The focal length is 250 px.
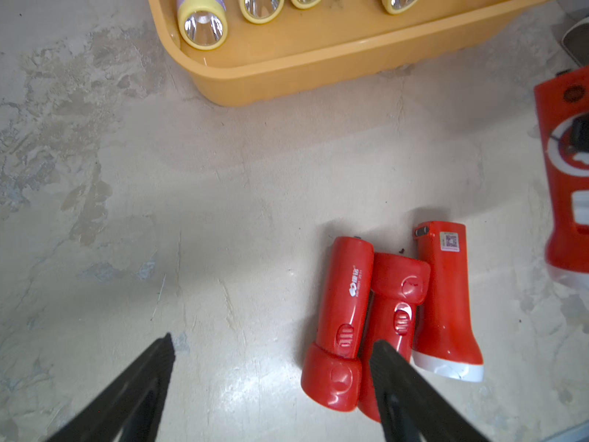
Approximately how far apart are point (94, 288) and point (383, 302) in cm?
25.0

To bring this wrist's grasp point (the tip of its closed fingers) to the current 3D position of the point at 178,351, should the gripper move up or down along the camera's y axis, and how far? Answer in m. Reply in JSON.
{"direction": "down", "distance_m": 0.059}

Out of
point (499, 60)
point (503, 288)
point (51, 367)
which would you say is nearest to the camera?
point (51, 367)

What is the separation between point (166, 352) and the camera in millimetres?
84

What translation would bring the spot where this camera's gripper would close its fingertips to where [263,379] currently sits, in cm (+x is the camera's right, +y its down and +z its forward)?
(-2.1, 8.1, 12.2)

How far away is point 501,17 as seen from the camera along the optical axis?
0.213 m

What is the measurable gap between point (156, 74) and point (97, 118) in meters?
0.071

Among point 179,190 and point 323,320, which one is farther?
point 179,190

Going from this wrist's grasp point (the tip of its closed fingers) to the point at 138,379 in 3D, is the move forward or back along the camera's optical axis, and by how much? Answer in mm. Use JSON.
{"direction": "back", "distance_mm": 28}

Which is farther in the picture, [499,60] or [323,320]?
[499,60]

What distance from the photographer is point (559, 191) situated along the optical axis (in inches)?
6.66

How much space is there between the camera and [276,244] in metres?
0.233

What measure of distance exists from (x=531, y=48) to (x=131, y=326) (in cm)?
48.9

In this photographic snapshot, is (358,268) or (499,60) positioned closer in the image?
(358,268)

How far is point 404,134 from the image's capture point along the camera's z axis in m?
0.261

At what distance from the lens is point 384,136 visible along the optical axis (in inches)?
10.15

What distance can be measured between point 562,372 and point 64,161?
19.68 inches

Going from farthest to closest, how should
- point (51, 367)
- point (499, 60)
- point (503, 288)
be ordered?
point (499, 60) > point (503, 288) > point (51, 367)

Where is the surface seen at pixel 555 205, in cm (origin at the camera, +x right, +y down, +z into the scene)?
(17.0, -1.0, 17.6)

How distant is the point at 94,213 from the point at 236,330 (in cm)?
16.6

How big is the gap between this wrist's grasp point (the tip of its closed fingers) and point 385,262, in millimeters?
140

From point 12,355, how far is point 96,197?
0.469ft

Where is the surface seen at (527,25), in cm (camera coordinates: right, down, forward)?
(25.9, -20.5, 29.3)

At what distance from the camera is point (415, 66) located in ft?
0.890

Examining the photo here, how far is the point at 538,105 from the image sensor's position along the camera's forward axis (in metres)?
0.164

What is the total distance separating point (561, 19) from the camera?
0.299 meters

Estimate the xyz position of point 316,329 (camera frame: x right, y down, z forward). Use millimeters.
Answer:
(19, 91, 229)
